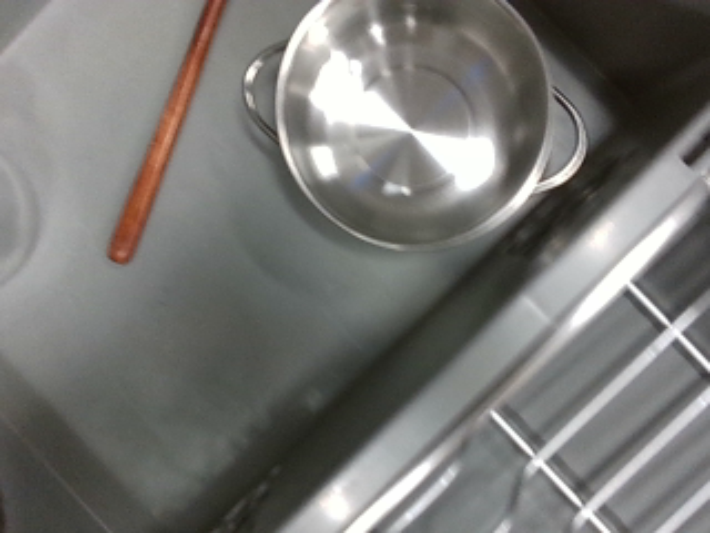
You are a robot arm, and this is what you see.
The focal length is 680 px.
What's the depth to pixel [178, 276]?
36.0cm
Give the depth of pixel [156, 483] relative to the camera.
36.3cm
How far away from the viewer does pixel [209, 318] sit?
35.9cm
